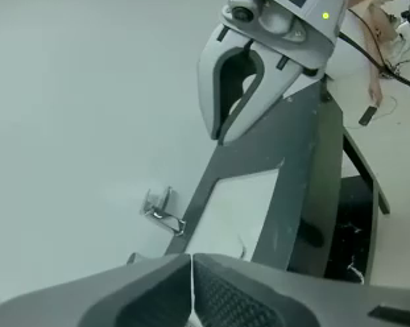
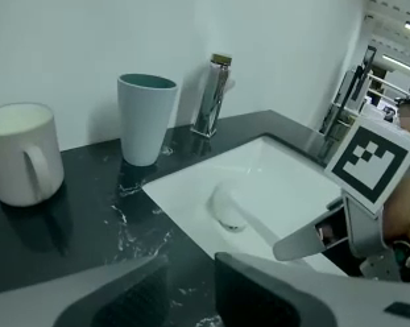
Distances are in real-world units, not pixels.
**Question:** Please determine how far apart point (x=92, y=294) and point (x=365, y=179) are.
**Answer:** It's about 227 millimetres.

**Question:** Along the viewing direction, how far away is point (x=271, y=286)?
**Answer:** Roughly 68 millimetres.

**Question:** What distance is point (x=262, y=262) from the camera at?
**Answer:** About 89 millimetres.

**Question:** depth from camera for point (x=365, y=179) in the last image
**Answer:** That's 166 millimetres.

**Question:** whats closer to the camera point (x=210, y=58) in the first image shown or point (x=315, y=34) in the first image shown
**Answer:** The nearer one is point (x=315, y=34) in the first image shown.

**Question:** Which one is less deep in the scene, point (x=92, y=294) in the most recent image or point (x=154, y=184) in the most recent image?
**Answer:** Point (x=92, y=294) in the most recent image is in front.

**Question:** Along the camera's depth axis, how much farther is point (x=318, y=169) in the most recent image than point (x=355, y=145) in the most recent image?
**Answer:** 330 millimetres, approximately.

